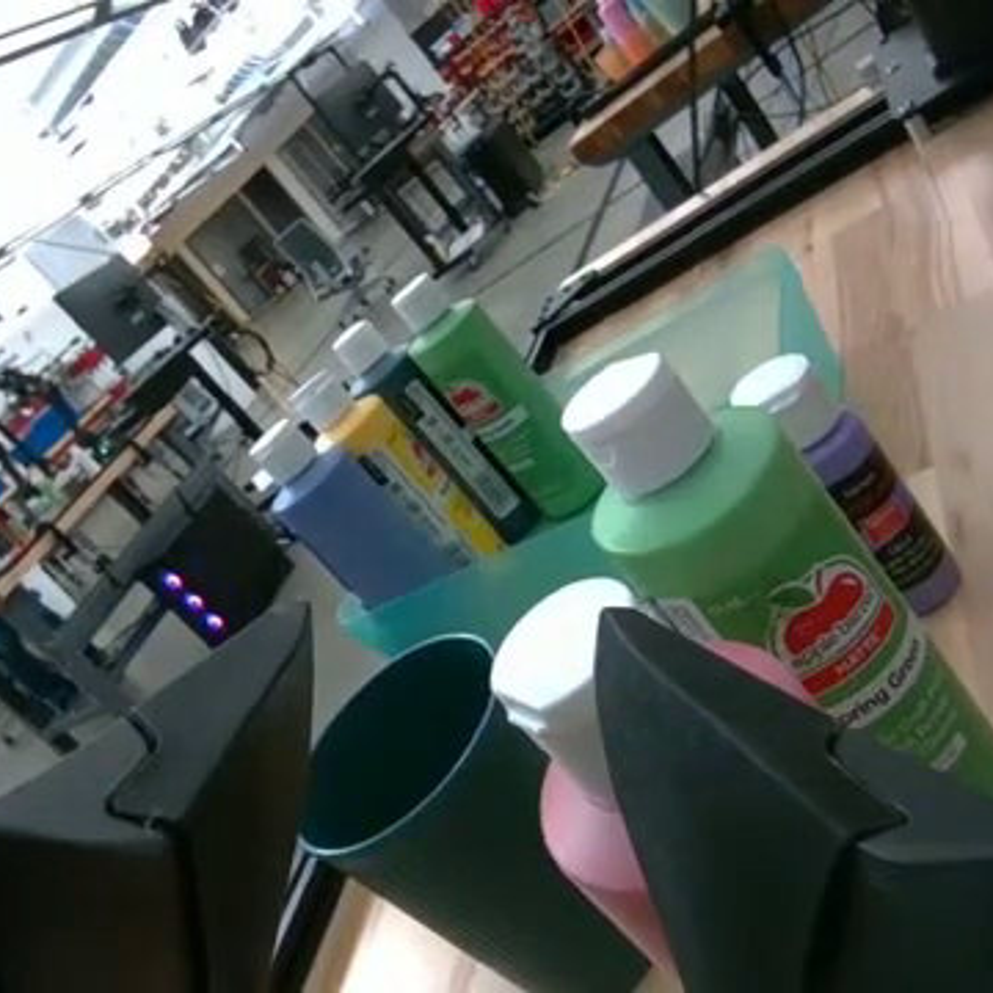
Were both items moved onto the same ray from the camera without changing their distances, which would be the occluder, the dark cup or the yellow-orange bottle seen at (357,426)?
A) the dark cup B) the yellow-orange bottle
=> A)
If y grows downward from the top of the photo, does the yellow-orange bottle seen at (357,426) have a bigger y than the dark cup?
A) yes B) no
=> B)
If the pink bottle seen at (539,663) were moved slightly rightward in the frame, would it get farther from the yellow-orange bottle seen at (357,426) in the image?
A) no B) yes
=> B)
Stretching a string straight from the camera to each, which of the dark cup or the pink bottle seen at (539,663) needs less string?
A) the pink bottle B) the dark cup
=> A)
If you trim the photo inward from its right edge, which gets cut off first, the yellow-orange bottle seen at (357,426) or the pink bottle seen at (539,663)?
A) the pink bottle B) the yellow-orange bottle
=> A)
